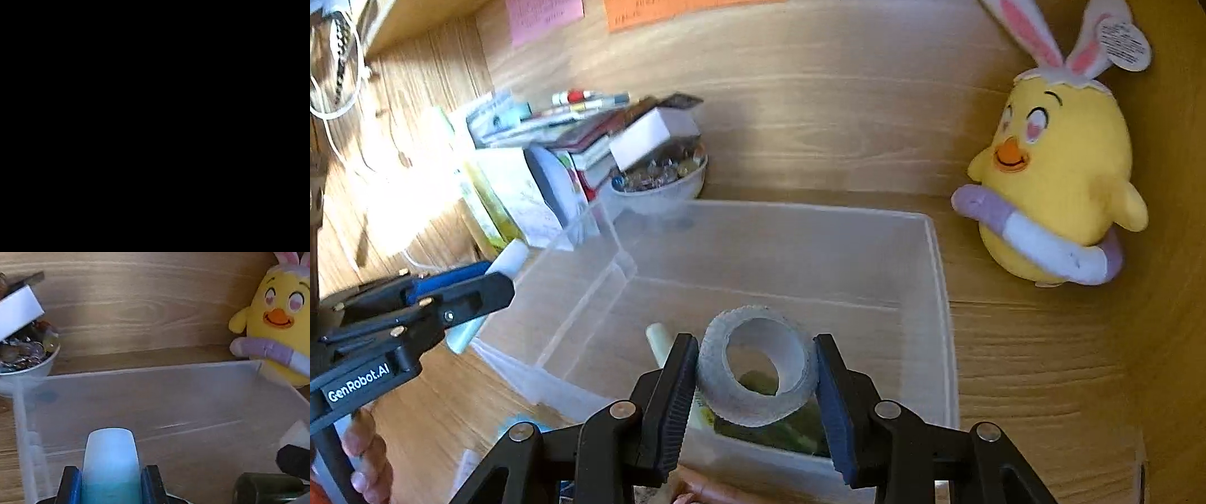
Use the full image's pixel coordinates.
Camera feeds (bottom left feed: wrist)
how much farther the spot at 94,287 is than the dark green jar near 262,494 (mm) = 155
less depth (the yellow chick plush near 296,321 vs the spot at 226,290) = yellow chick plush near 296,321
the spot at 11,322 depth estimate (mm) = 258
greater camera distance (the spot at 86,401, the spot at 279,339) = spot at 279,339
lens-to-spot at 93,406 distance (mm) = 249
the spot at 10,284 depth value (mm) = 259
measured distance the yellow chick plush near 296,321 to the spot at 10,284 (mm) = 342
